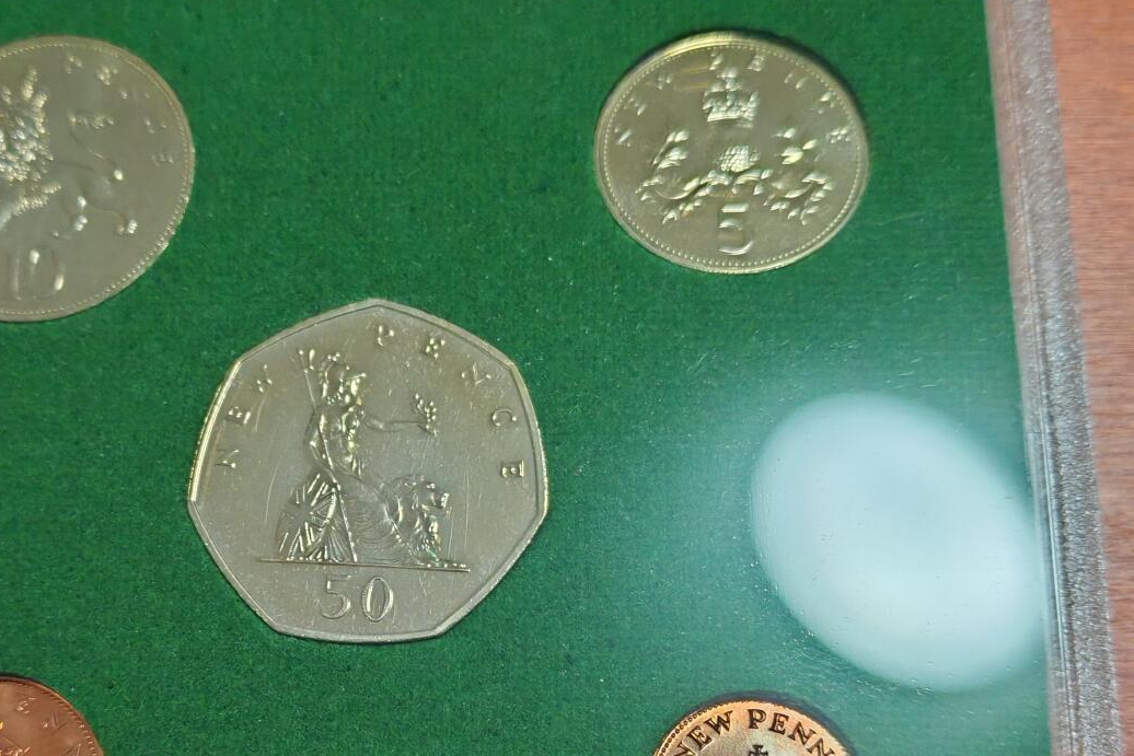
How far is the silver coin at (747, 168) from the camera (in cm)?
13.7
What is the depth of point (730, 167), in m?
0.136
